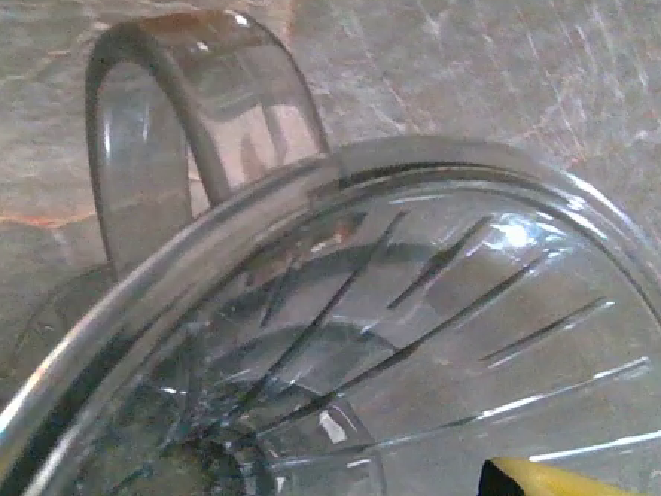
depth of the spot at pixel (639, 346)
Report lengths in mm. Depth: 217 millimeters.
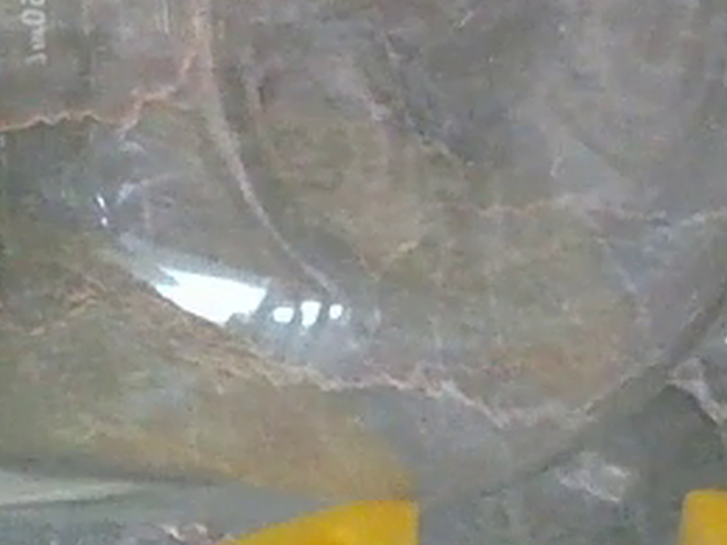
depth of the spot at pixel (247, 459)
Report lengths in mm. Depth: 165 millimeters.
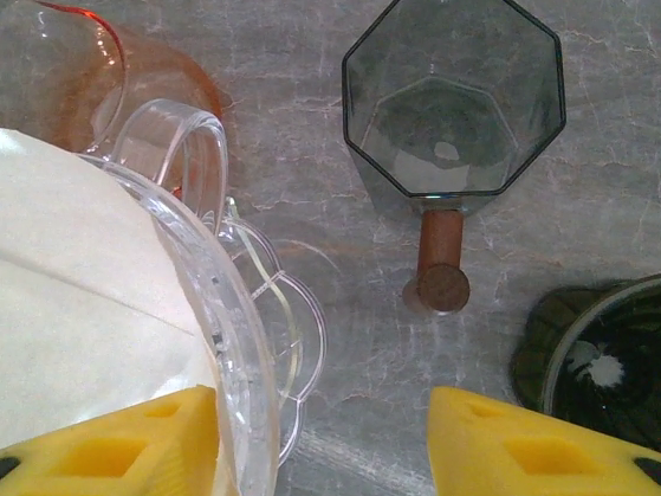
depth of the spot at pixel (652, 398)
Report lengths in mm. Depth: 235 millimeters.
